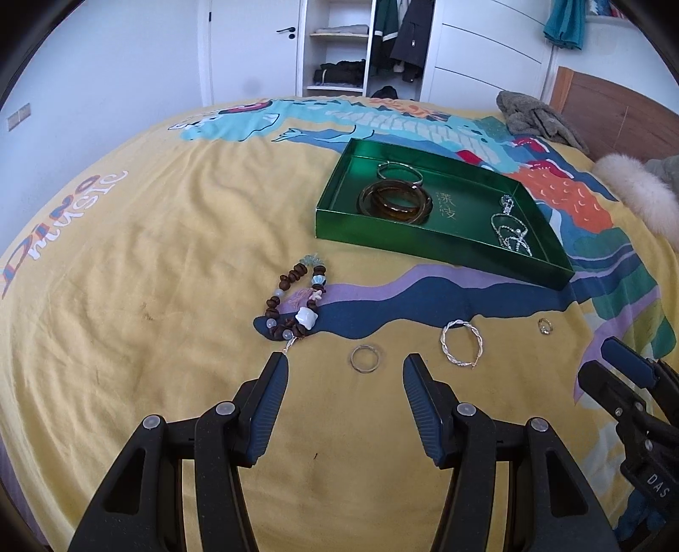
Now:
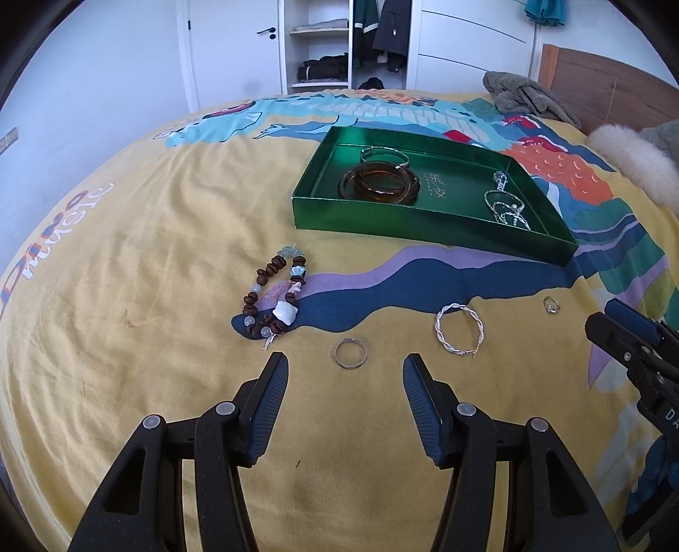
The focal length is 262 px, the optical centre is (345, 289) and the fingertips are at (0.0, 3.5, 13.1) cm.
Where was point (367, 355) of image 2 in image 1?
[380, 361]
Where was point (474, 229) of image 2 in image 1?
[480, 251]
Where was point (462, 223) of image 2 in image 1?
[470, 245]
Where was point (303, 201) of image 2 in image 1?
[326, 214]
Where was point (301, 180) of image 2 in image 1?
[324, 192]
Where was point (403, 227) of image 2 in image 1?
[416, 245]
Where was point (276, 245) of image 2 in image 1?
[297, 252]
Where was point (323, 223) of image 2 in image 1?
[343, 235]
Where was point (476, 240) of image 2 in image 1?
[481, 261]
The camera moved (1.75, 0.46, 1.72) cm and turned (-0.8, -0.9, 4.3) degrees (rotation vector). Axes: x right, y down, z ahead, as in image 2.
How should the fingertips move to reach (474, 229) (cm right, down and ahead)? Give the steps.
Same point in image 1: (480, 251)
Lens distortion: too large to triangulate
Depth: about 20.9 cm
Right of the camera: about 11.5 cm
Down from the camera: about -5.3 cm
Offset = (right, down, depth) - fingertips = (11.5, -5.3, 20.9) - (0.0, 3.5, 13.1) = (11.5, -8.8, 7.8) cm
Is that point where the fingertips would close? no
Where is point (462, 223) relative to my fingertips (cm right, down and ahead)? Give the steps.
Same point in image 1: (470, 245)
Lens distortion: too large to triangulate
Depth: about 20.6 cm
Right of the camera: about 10.1 cm
Down from the camera: about -5.7 cm
Offset = (right, down, depth) - fingertips = (10.1, -5.7, 20.6) - (0.0, 3.5, 13.1) = (10.1, -9.2, 7.5) cm
Is that point where the fingertips would close? no
